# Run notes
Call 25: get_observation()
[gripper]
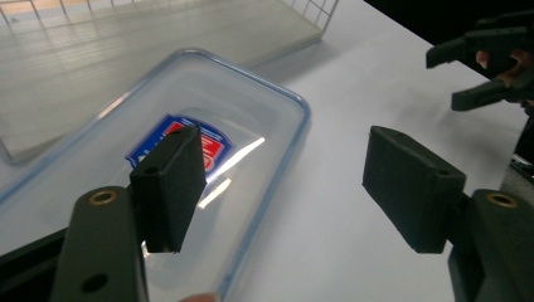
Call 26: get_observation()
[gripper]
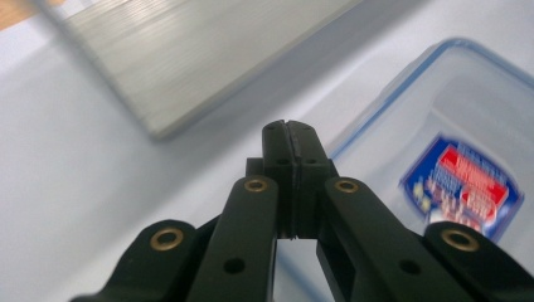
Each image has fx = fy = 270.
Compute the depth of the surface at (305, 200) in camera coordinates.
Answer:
3.4 in.
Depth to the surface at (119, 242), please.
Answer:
7.5 in.
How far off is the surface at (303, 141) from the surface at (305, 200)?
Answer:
1.0 in.
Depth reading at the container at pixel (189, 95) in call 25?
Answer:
11.3 in.
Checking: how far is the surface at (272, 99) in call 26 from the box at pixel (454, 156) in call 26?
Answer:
6.2 in.
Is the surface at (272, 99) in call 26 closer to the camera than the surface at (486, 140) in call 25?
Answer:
Yes.
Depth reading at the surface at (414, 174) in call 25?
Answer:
3.2 in.
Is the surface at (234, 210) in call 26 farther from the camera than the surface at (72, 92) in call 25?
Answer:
No.
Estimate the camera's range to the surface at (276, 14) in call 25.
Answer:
16.2 in.
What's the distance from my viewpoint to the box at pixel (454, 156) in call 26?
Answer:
8.8 in.
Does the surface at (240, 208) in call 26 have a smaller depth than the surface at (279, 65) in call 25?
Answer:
Yes.
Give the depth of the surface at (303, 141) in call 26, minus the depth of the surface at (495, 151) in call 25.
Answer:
-10.4 in.
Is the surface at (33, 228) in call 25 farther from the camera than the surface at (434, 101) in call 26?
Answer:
No.
